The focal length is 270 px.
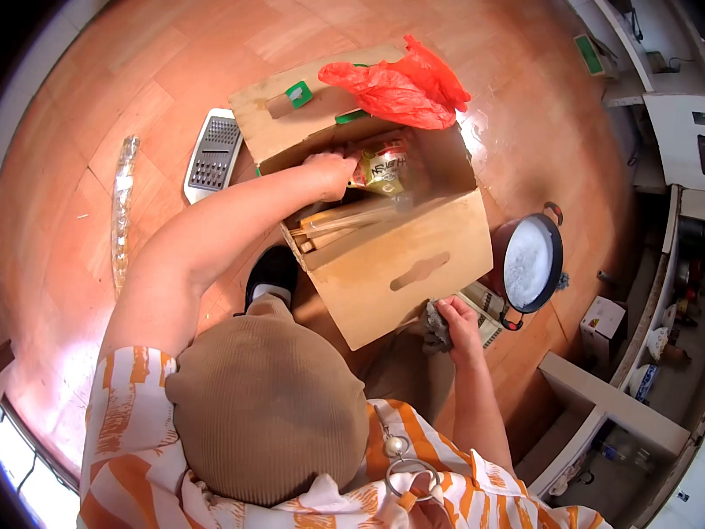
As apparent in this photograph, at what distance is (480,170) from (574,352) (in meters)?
0.914

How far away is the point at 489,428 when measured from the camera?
0.304 meters

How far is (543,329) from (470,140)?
0.656 meters

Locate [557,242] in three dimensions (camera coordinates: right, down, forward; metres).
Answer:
(0.547, -0.069, 0.572)

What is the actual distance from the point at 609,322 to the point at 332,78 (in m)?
1.215

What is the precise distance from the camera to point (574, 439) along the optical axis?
47.2 cm

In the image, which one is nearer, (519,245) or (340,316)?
(340,316)

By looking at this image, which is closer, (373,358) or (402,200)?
(402,200)

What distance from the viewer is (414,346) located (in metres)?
0.473

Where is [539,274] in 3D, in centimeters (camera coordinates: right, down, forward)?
(50.0, 1.8, 60.0)

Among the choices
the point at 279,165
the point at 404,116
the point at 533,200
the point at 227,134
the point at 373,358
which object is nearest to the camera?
the point at 404,116

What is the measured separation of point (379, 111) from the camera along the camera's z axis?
32.0 cm

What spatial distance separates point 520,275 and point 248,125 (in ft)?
2.173

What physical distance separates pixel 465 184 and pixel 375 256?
20.2 cm

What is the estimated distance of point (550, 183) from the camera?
633 millimetres

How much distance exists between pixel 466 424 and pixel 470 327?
0.150 metres

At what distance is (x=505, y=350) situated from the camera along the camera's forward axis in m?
0.703

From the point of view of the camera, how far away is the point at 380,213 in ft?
1.593

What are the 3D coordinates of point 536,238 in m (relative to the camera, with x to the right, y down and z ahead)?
(0.460, -0.073, 0.568)

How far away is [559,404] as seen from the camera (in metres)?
0.822

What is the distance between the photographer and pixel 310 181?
30.7 centimetres

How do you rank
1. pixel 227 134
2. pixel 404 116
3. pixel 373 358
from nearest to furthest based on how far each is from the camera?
pixel 404 116
pixel 227 134
pixel 373 358
